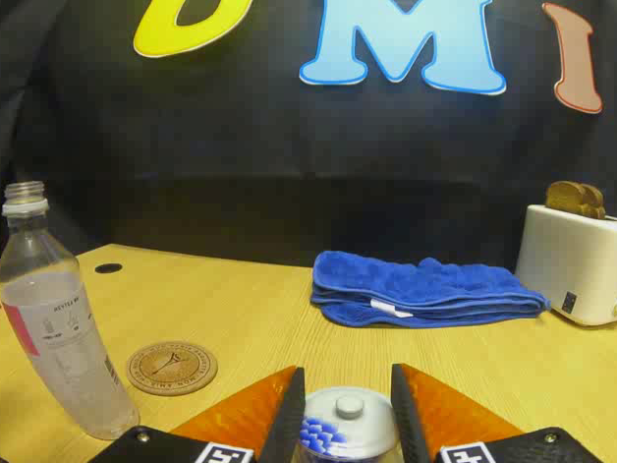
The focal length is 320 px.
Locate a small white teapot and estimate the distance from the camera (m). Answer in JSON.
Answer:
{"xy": [347, 448], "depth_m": 0.102}

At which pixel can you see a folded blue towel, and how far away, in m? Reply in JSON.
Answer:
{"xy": [420, 292], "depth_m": 0.413}

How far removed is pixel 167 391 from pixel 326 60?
0.629m

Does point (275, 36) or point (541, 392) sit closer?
point (541, 392)

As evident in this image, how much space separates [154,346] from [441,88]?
0.637 meters

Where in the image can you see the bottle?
(62, 335)

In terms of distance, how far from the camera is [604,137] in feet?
1.460

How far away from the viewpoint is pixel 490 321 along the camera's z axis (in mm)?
353

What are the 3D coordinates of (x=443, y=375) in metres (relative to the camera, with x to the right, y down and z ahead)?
(0.124, 0.156, 0.252)

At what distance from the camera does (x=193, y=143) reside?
0.599 metres

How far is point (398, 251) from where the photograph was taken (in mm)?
577

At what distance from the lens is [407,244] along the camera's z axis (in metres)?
0.571

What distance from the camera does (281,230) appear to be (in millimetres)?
606

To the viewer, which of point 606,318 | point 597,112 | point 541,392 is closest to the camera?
point 541,392

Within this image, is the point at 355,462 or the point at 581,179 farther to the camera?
the point at 581,179

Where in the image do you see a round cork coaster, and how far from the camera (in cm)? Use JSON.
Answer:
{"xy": [171, 367], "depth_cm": 25.8}

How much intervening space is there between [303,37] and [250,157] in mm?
302

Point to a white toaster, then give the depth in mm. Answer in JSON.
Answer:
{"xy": [588, 262], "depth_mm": 293}

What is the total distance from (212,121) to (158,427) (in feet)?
1.922

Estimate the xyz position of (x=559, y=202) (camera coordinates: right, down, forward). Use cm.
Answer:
(40.8, -5.6, 39.7)

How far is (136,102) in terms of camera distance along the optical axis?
0.595 metres

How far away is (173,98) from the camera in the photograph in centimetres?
58.5
